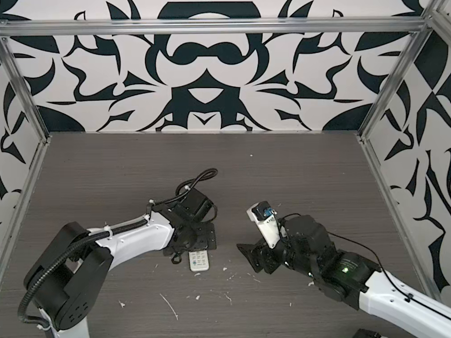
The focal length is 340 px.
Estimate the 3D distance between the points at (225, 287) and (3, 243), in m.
0.669
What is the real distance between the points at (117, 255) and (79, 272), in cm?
7.2
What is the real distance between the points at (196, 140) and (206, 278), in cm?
51.2
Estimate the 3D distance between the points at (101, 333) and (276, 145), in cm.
82.1
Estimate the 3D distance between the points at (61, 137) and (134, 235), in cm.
81.5
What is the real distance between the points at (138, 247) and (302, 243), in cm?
28.7
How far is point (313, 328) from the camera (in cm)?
81.8
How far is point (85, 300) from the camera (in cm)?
48.9
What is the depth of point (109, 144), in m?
1.238
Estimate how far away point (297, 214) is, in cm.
63.7
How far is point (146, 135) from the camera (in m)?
1.240
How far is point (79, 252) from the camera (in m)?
0.526
